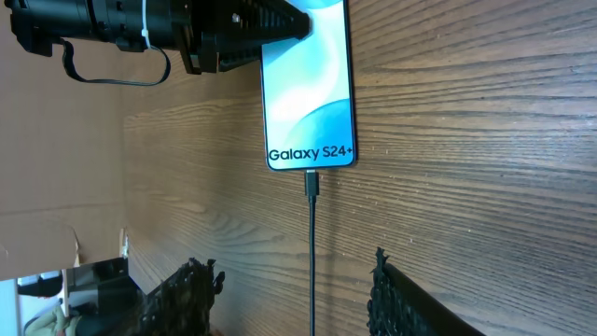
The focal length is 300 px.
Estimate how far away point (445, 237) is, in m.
0.209
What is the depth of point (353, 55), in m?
0.258
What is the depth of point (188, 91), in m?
0.492
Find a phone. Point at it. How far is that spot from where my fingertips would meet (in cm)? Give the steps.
Where the fingertips would meet: pixel (295, 277), depth ~ 9.5 cm
Phone: pixel (305, 64), depth ~ 27.0 cm
Forward = object depth - fingertip depth = 27.0 - 9.5 = 17.5 cm
Right of the fingertips ~ 0.9 cm
Down from the fingertips ~ -12.6 cm
Distance = sqrt(forward**2 + right**2 + down**2) = sqrt(17.5**2 + 0.9**2 + (-12.6)**2) = 21.6 cm
